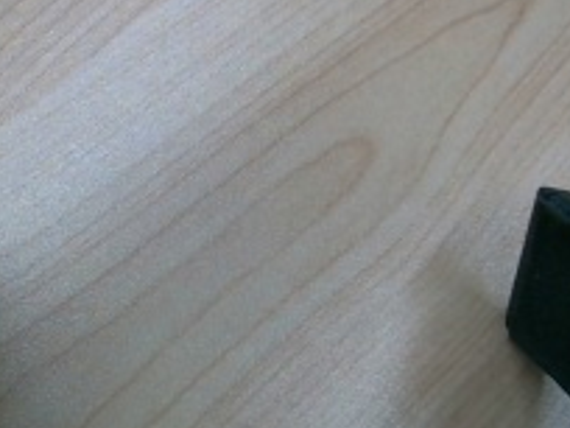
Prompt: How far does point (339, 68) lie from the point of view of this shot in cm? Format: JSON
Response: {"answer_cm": 12.1}

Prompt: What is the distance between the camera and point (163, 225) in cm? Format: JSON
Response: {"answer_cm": 10.2}

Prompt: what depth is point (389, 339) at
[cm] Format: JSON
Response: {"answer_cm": 10.2}

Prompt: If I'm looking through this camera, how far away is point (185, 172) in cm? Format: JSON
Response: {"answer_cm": 10.6}

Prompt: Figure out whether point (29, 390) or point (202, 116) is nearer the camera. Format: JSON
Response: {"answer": "point (29, 390)"}

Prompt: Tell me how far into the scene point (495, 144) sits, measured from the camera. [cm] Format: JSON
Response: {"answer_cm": 12.0}

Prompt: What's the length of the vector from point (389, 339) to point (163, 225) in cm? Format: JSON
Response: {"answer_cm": 4.1}

